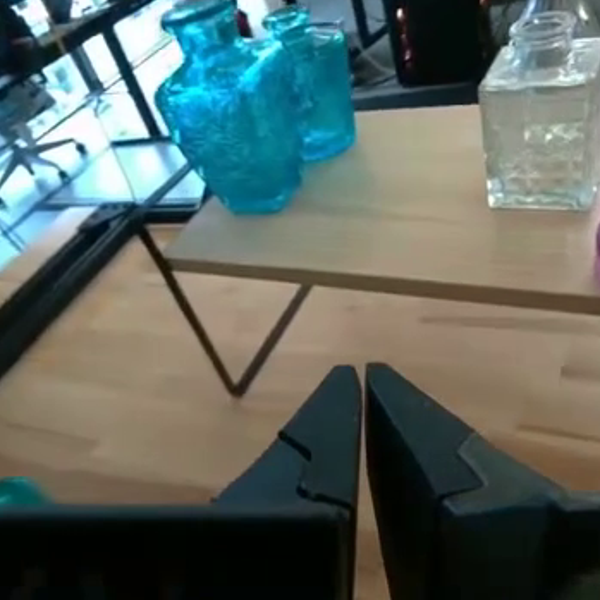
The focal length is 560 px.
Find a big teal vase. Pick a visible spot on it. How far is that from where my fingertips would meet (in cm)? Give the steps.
Where the fingertips would meet: pixel (359, 385), depth ≈ 10.9 cm
Big teal vase: pixel (224, 100), depth ≈ 31.2 cm
Ahead = object depth − fingertip depth = 31.2 − 10.9 = 20.3 cm
Right of the fingertips ≈ -5.6 cm
Down from the fingertips ≈ -12.4 cm
Total distance = √(ahead² + right² + down²) = √(20.3² + (-5.6)² + (-12.4)²) = 24.4 cm
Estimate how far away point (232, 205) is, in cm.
37.4
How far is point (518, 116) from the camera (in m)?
0.266
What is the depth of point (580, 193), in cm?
27.9
